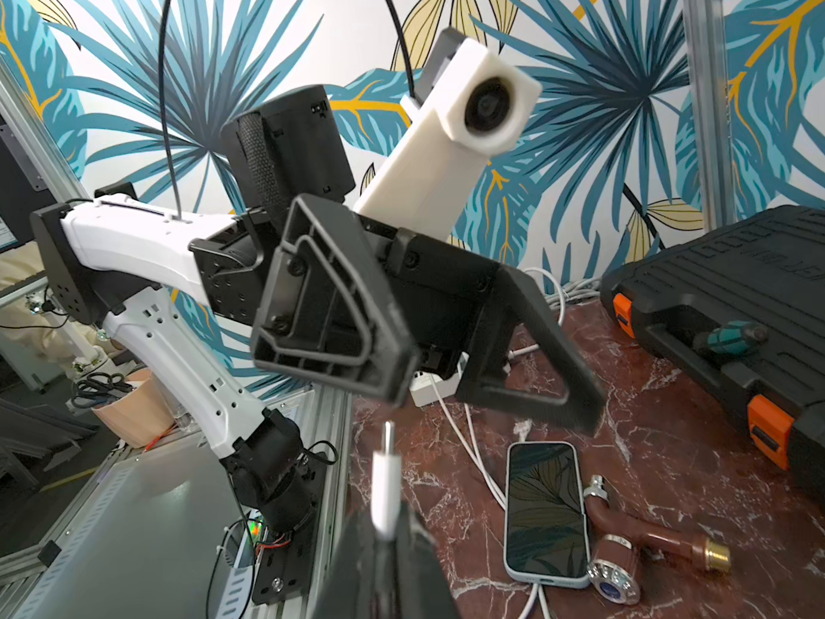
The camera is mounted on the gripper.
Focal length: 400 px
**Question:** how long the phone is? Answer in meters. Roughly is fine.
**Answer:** 0.14 m

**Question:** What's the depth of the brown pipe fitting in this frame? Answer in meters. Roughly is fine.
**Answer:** 0.35 m

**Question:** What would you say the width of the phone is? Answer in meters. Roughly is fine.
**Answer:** 0.07 m

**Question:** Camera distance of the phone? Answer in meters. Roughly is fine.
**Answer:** 0.39 m

